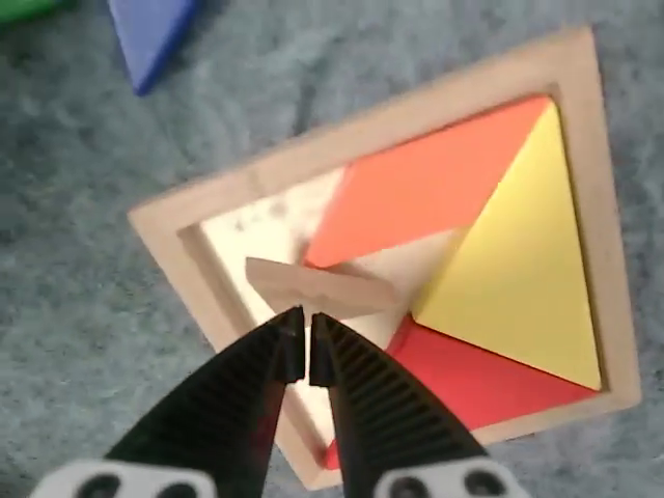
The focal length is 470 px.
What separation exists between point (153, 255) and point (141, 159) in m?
0.029

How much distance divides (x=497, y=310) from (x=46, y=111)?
0.134 metres

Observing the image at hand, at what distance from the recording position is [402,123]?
0.372 feet

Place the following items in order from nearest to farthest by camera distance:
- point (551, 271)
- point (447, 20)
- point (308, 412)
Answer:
point (447, 20)
point (551, 271)
point (308, 412)

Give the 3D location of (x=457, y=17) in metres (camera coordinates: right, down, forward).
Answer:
(0.027, -0.055, 0.111)

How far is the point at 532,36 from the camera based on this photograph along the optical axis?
11.3 cm

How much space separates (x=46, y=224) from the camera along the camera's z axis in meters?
0.135

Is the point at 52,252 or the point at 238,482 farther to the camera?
the point at 52,252

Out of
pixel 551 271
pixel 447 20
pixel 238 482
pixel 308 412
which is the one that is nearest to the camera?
pixel 238 482

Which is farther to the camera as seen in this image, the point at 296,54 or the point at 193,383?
the point at 296,54

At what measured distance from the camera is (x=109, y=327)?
151mm

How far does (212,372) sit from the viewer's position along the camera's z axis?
0.097 m

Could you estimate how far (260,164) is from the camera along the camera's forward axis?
12.0 centimetres

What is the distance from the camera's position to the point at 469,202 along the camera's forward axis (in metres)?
0.122

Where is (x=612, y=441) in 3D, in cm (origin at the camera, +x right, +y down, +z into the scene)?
(9.9, 7.1, 17.2)

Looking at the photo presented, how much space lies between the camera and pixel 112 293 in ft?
0.475

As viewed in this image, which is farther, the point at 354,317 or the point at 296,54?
the point at 354,317

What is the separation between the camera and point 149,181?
0.422ft

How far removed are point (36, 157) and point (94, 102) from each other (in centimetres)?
2.4

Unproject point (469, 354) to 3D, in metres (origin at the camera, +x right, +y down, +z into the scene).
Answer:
(0.039, 0.032, 0.144)

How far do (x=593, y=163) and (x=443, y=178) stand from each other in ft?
0.123

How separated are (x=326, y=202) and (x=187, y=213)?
3.7 cm

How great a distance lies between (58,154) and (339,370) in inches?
3.72
